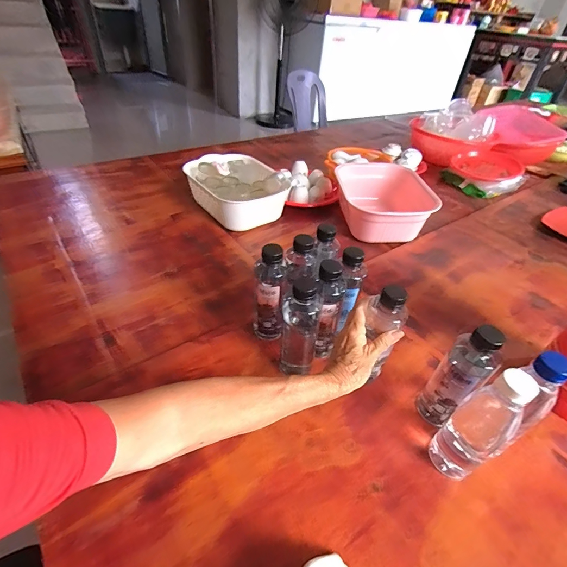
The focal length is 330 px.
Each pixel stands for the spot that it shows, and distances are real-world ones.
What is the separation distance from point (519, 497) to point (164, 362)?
52.3 centimetres

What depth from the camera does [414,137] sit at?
134.6 centimetres

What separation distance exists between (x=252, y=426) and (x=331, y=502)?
145 mm

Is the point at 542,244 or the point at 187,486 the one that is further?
the point at 542,244

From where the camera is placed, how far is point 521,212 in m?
1.03

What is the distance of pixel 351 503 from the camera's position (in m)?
0.40

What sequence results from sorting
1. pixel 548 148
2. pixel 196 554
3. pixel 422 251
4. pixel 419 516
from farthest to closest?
1. pixel 548 148
2. pixel 422 251
3. pixel 419 516
4. pixel 196 554

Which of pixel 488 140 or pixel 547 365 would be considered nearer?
pixel 547 365

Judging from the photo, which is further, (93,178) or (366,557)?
(93,178)

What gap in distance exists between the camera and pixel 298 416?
46.7 cm

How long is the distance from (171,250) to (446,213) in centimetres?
82.9

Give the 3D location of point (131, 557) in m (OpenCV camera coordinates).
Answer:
(-0.160, 0.288, 0.344)

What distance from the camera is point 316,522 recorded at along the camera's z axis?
1.239ft

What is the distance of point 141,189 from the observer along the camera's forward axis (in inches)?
39.39

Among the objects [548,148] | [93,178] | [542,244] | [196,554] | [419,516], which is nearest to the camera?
[196,554]

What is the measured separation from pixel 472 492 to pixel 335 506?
17.6 cm

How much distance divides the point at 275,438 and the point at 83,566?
0.24 metres

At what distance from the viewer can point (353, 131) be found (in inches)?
66.21

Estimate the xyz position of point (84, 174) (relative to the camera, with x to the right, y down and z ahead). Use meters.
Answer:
(-0.642, -0.354, 1.058)

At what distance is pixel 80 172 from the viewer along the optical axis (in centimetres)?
106.6

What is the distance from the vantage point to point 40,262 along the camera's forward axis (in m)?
0.71

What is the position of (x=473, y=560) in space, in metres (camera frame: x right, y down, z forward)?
(0.209, 0.305, 0.359)

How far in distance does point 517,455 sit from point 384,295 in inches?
11.56
